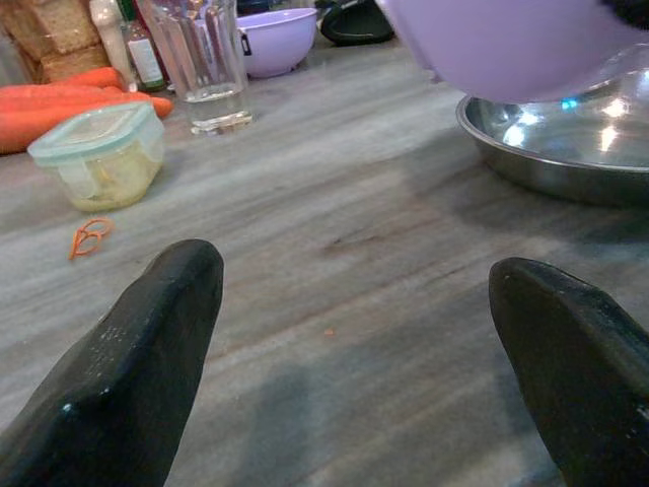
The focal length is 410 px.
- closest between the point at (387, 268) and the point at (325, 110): point at (387, 268)
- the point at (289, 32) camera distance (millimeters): 468
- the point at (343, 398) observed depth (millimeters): 127
